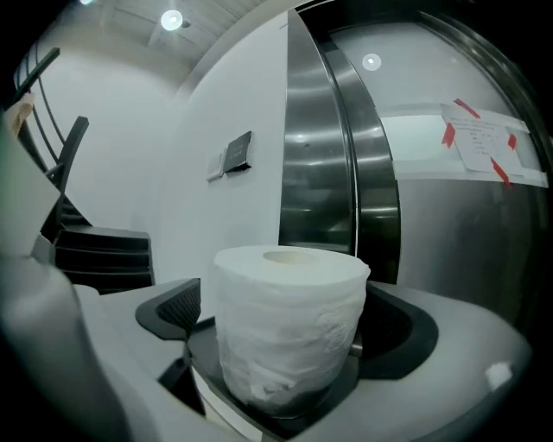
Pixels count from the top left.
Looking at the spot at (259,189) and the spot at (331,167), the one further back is the spot at (259,189).
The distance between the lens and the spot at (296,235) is 138 mm.
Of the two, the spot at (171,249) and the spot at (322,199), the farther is the spot at (171,249).
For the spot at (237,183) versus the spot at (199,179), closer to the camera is the spot at (237,183).
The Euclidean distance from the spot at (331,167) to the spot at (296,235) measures 79 mm.
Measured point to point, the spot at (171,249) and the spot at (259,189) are 544 mm apart.
